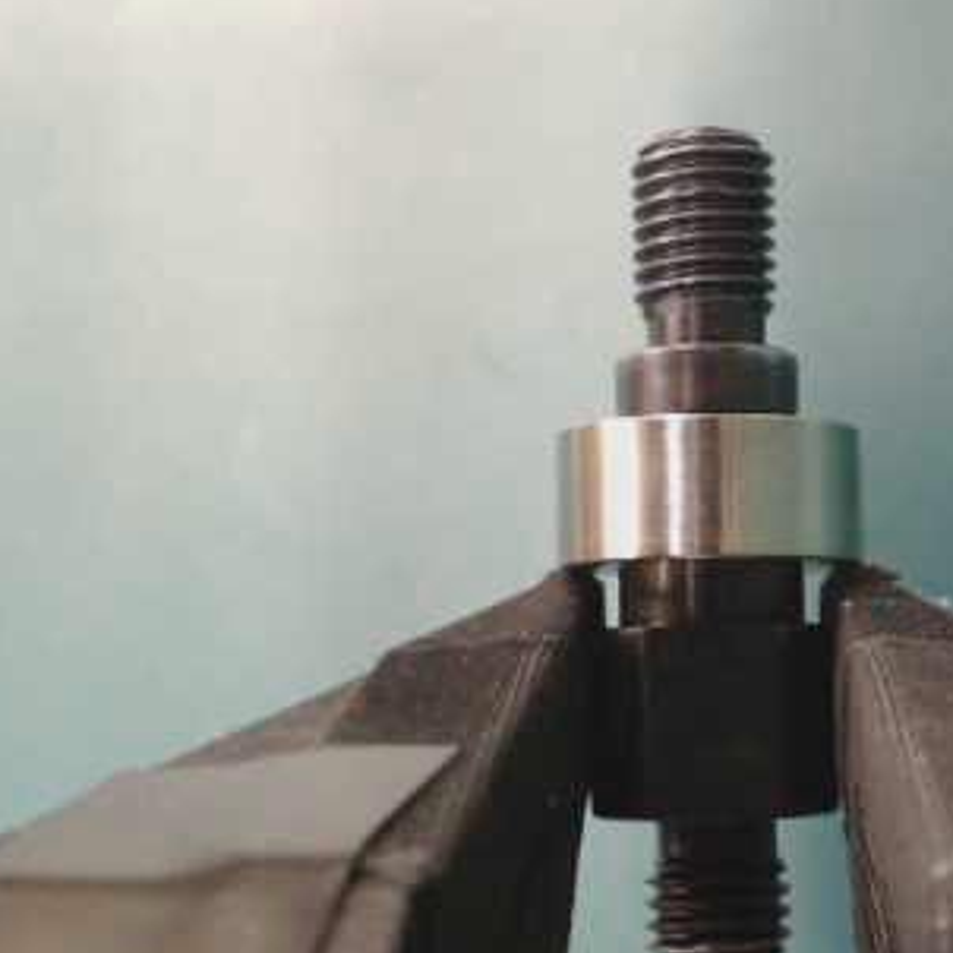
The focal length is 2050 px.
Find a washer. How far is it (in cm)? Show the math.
Position in the image: (711, 487)
Endpoints: (560, 489), (856, 489)
Size in pixels = 856 - 560 = 296 px
Actual size ≈ 2.3 cm
Depth = focal length * actual size / size in pixels = 2050 * 2.3 / 296 = 15.9 cm
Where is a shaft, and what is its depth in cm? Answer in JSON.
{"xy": [711, 310], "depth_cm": 16.2}
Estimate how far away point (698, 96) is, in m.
0.262
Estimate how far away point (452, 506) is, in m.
0.246
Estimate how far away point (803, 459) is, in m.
0.159
